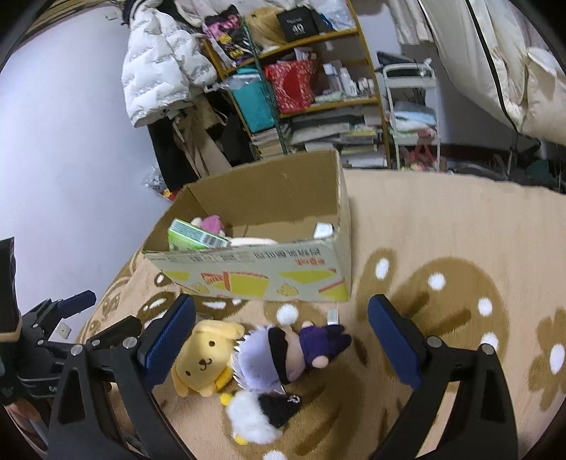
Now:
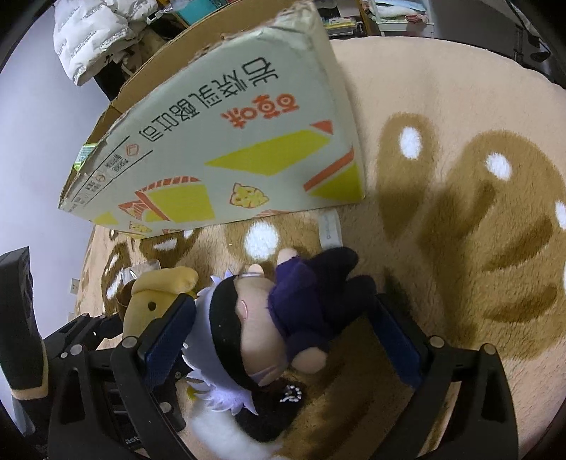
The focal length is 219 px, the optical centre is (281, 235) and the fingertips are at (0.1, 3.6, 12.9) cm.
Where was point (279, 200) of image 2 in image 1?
[303, 295]
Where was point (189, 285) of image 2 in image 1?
[239, 335]
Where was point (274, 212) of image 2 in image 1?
[298, 300]
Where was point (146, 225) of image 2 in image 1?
[208, 288]
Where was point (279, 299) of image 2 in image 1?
[307, 338]
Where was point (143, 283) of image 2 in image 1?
[205, 327]
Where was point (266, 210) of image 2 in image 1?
[295, 298]
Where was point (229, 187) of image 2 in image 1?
[281, 284]
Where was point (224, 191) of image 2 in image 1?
[277, 285]
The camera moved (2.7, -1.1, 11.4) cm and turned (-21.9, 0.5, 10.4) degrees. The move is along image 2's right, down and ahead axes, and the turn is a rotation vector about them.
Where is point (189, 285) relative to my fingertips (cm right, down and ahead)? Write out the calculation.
Match in image 1: (239, 335)
Lens distortion: too large to triangulate
Depth ≈ 13.6 cm
Right of the camera ≈ -6.3 cm
Down from the camera ≈ 3.4 cm
Offset = (right, down, depth) - fingertips = (-6.3, 3.4, 13.6) - (0.1, 3.6, 12.9) = (-6.4, -0.2, 0.7) cm
Between the fingers? no
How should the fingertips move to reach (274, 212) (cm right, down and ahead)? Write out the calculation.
Match in image 1: (298, 300)
Lens distortion: too large to triangulate
Depth ≈ 14.1 cm
Right of the camera = (x - centre x) × depth / focal length = (274 - 281) × 14.1 / 219 = -0.5 cm
Down from the camera = (y - centre y) × depth / focal length = (212 - 235) × 14.1 / 219 = -1.5 cm
Offset = (right, down, depth) - fingertips = (-0.5, -1.5, 14.1) - (0.1, 3.6, 12.9) = (-0.6, -5.1, 1.2) cm
Between the fingers? no
